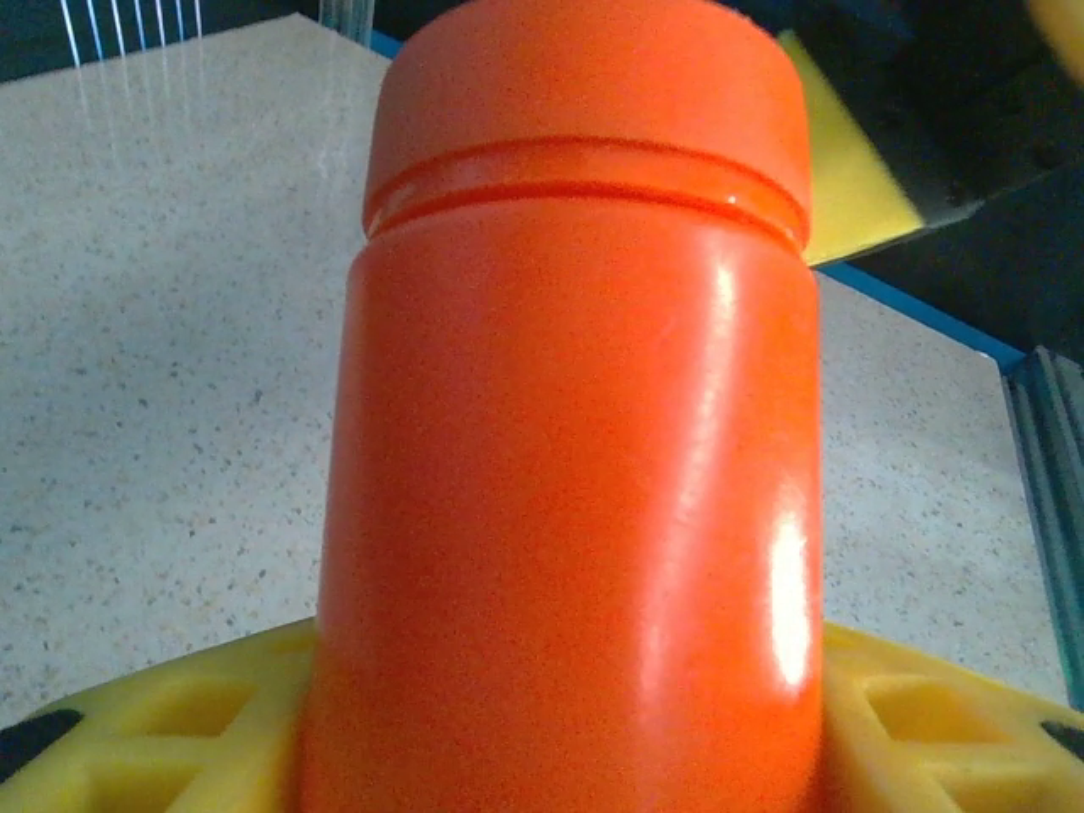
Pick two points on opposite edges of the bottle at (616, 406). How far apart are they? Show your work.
Real span ≈ 5.0 cm
Opposite edges: (336, 406), (818, 406)
Span in pixels = 818 - 336 = 482 px
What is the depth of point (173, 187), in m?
0.39
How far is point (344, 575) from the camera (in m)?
0.06
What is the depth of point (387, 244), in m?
0.07
